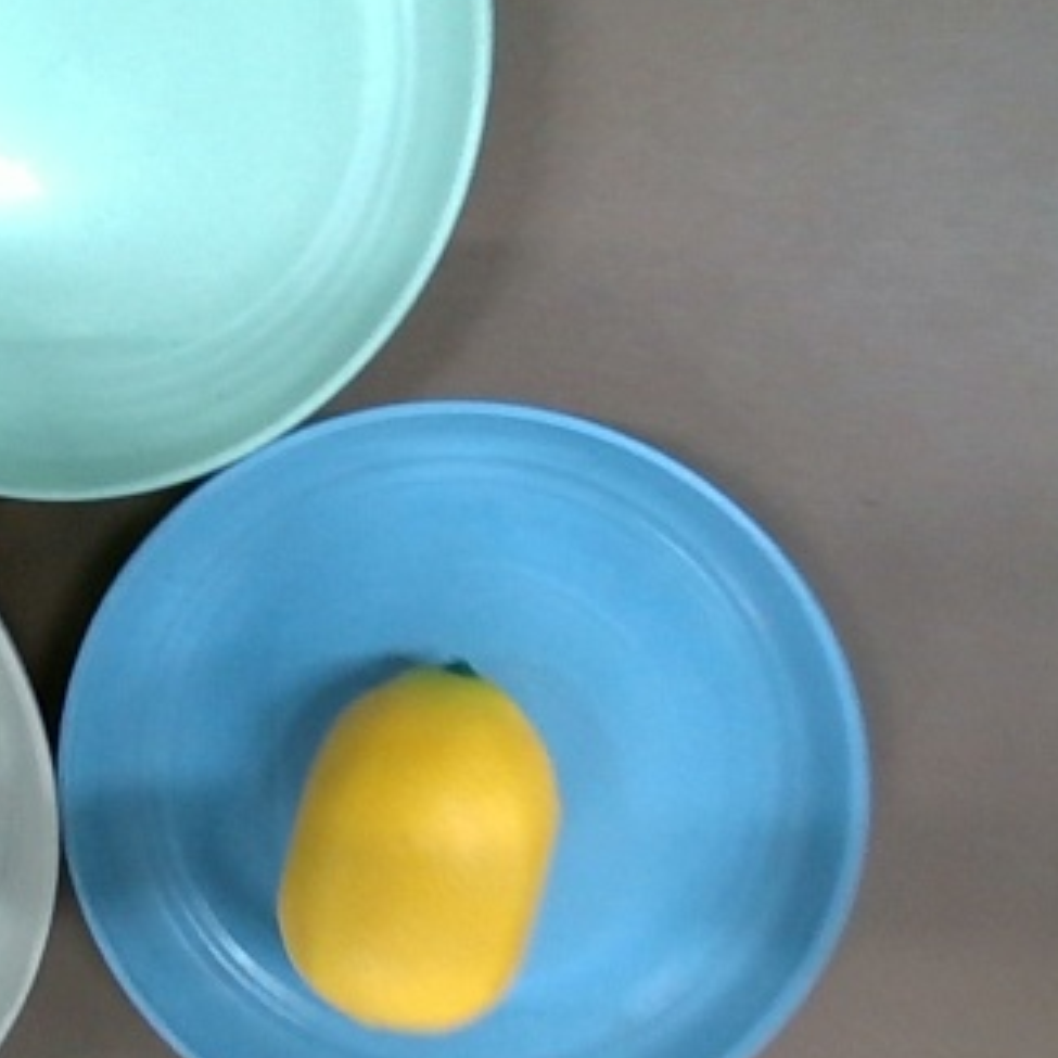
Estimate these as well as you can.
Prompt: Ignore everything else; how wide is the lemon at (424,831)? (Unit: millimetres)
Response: I'd estimate 58 millimetres.

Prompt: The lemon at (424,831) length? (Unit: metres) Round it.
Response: I'd put the lemon at (424,831) at 0.08 metres.

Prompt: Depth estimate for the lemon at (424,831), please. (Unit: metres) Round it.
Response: Estimated at 0.27 metres.

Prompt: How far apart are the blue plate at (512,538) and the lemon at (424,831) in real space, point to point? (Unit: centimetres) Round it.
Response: It comes to 8 centimetres.

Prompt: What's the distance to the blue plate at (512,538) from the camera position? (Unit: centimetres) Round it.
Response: Approximately 31 centimetres.

